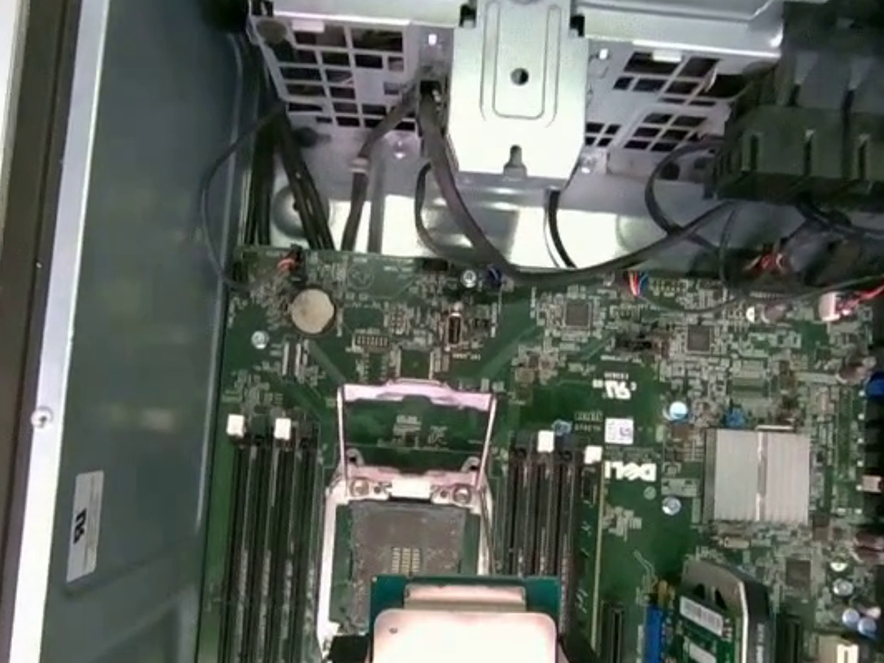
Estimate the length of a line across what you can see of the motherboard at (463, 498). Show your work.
Physical size: about 30.2 cm
Endpoints: (209, 485), (861, 520)
Size in the image = sqrt((861 - 209)^2 + (520 - 485)^2) = 653 px
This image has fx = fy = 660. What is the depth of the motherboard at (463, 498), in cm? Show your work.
Depth = focal length * physical size / size in the image = 660 * 30.2 / 653 = 30.5 cm
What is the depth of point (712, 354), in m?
0.308
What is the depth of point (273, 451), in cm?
29.7
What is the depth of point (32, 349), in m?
0.152
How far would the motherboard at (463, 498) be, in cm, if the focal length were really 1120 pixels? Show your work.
Depth = focal length * physical size / size in the image = 1120 * 30.2 / 653 = 51.8 cm
